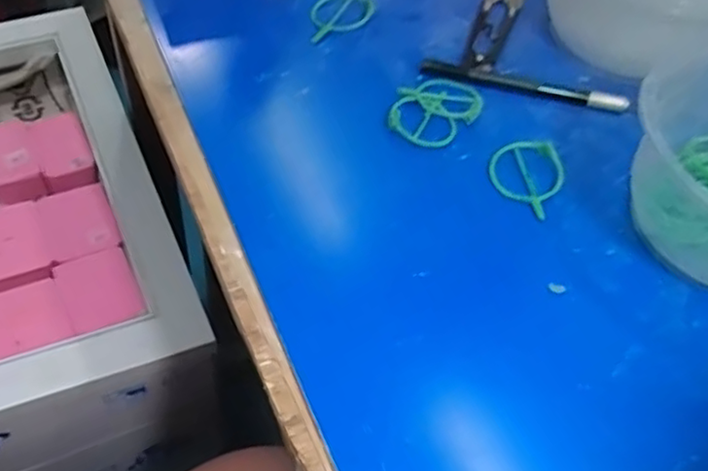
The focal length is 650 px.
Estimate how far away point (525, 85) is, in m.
0.364
